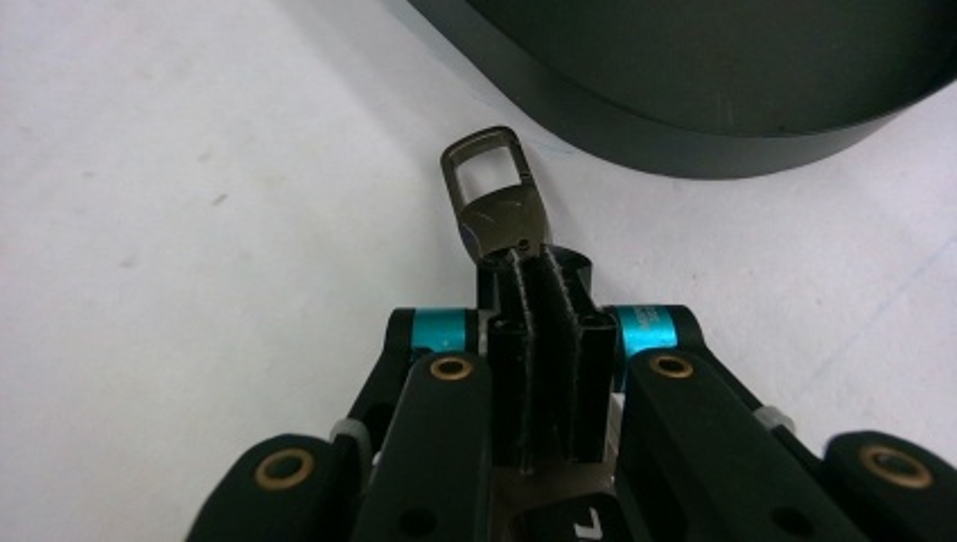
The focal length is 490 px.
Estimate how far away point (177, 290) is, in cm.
14.1
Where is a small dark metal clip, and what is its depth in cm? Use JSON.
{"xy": [493, 197], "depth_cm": 10.6}
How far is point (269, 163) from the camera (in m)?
0.145
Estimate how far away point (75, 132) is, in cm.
15.1
